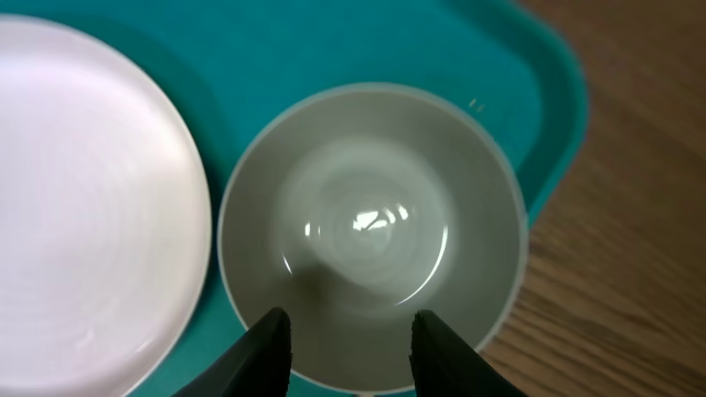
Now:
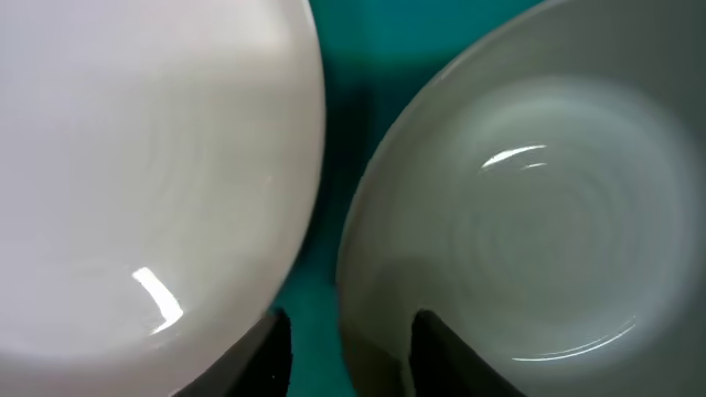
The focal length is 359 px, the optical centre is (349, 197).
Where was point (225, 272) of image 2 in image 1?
[166, 303]
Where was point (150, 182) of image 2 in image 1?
[107, 252]
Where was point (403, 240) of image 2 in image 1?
[273, 256]
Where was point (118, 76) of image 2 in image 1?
[77, 188]
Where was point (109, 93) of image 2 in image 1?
[73, 200]
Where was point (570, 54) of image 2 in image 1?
[346, 127]
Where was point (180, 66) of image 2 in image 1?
[117, 175]
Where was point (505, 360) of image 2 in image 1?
[356, 320]
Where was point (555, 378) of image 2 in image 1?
[389, 325]
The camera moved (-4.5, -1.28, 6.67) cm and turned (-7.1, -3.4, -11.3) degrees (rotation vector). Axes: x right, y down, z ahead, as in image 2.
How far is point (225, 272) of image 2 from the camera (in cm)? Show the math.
Same point in image 1: (166, 303)
Lens distortion: small
Corrected for the turn = (166, 303) rotated by (7.1, 3.4, 11.3) degrees = (184, 221)
Disparity in y = 221 - 272 = -51 px
Pixels from centre = 221 - 197 = 24 px
Depth = (focal length * move down - pixels from centre * move ahead) / disparity = (359 * (-1.28) - 24 * 6.67) / (-51) = (-459.52 - 160.08) / (-51) = -619.6 / (-51) = 12.1 cm
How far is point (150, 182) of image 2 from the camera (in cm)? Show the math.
Same point in image 1: (107, 252)
Lens distortion: small
Corrected for the turn = (107, 252) rotated by (7.1, 3.4, 11.3) degrees = (136, 162)
Disparity in y = 162 - 182 = -20 px
Pixels from centre = 162 - 197 = -35 px
Depth = (focal length * move down - pixels from centre * move ahead) / disparity = (359 * (-1.28) - (-35) * 6.67) / (-20) = (-459.52 - (-233.45)) / (-20) = -226.07 / (-20) = 11.3 cm
